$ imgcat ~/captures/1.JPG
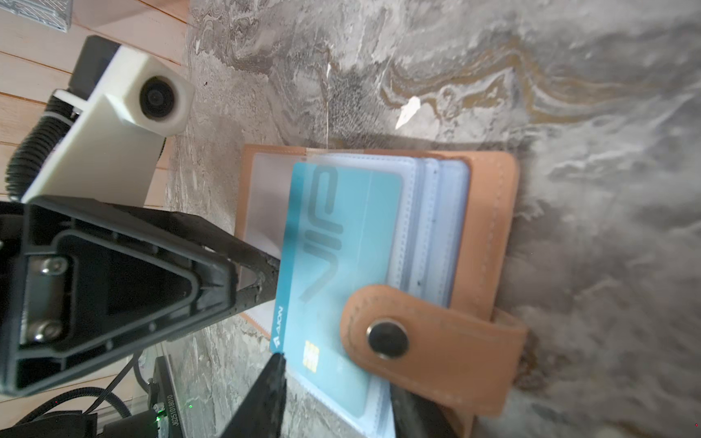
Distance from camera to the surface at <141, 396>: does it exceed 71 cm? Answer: No.
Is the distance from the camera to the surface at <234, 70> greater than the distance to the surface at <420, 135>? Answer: Yes.
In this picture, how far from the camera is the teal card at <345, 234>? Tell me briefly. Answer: 10.1 cm or so.
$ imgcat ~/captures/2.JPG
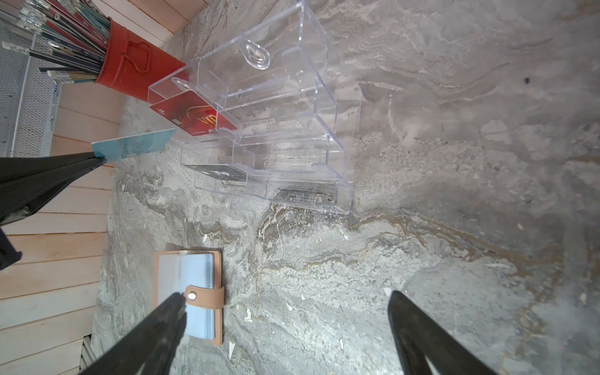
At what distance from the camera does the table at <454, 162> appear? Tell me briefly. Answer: The table at <454, 162> sits about 14.5 cm away.
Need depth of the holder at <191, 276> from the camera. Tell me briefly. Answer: Its depth is about 29.4 cm.
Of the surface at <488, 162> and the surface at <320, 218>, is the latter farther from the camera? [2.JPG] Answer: Yes.
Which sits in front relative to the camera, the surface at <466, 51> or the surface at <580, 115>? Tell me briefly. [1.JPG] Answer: The surface at <580, 115>, I think.
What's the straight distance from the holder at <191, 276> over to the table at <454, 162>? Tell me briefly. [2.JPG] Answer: Roughly 32.1 cm.
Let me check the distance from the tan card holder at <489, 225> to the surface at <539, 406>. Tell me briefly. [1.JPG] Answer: approx 4.5 cm
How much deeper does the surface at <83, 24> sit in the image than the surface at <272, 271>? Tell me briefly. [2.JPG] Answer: Just about 4.0 cm.
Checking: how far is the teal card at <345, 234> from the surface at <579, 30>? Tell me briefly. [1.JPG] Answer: About 8.4 cm.
